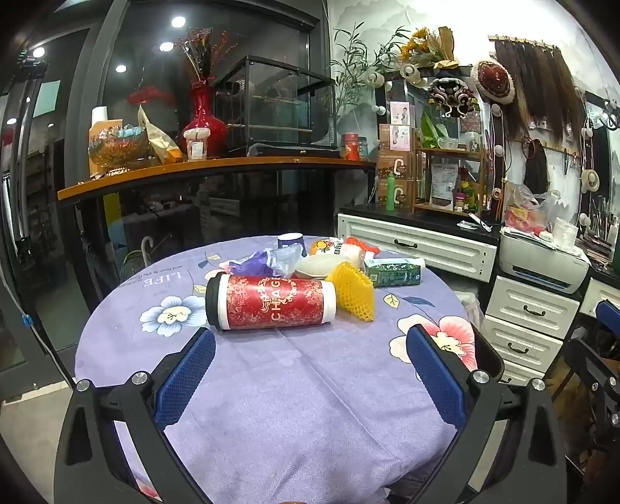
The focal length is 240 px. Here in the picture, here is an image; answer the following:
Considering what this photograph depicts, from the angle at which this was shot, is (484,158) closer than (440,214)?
Yes

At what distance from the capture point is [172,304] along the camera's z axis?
398mm

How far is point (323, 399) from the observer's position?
0.22 meters

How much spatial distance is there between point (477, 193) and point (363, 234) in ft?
2.05

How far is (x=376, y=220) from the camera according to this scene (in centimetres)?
105.6

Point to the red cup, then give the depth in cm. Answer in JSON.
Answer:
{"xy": [271, 302], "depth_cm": 31.0}

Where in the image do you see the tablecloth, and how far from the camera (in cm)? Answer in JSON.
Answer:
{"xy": [163, 276], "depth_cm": 51.2}

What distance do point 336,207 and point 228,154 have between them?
3.072 ft

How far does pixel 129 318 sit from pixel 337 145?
129.9cm

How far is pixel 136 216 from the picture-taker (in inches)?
49.79

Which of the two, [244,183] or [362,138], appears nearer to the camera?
[362,138]

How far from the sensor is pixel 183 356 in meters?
0.08

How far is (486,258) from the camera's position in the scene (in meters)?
0.72

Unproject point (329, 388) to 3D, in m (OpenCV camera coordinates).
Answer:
(0.020, 0.142, 0.236)

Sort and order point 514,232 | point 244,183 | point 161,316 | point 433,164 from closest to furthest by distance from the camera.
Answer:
1. point 161,316
2. point 514,232
3. point 433,164
4. point 244,183

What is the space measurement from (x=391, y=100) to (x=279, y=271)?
1322mm

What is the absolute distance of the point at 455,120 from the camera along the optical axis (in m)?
0.90

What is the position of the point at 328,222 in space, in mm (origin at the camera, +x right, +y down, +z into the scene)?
(128, -275, 1728)

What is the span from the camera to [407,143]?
106.7 centimetres
